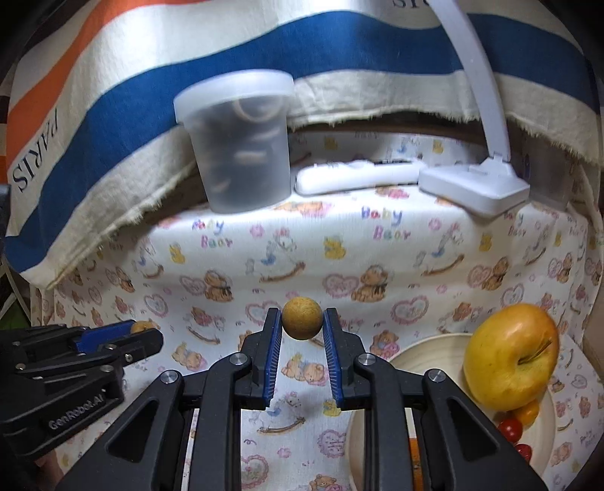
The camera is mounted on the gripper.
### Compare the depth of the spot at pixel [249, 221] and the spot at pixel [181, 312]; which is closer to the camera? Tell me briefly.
Looks like the spot at pixel [249, 221].

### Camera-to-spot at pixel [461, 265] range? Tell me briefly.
16.5cm from the camera.

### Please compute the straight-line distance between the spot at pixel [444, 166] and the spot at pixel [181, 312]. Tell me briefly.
Approximately 30.8cm.

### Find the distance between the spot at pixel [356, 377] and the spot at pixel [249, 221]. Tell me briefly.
Around 13.4cm.

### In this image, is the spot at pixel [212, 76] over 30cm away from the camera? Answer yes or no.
No

